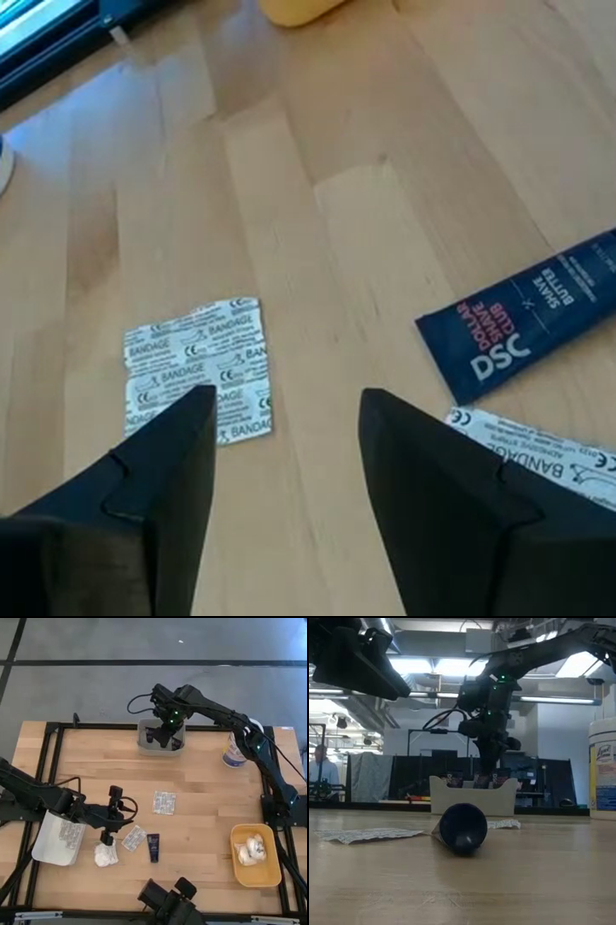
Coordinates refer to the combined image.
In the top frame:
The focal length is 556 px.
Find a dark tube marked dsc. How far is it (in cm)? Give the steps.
Position in the image: (556, 308)
Edges: (544, 261), (580, 334)
Size in the image = √((580 − 544)² + (334 − 261)²) = 81 px
Physical size ≈ 3.3 cm
Distance from the camera = focal length × physical size / size in the image = 556 × 3.3 / 81 = 22.7 cm
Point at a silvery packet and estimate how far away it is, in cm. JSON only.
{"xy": [199, 363], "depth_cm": 31.2}
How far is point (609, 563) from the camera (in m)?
0.044
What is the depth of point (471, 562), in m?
0.065
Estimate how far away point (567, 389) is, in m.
0.221
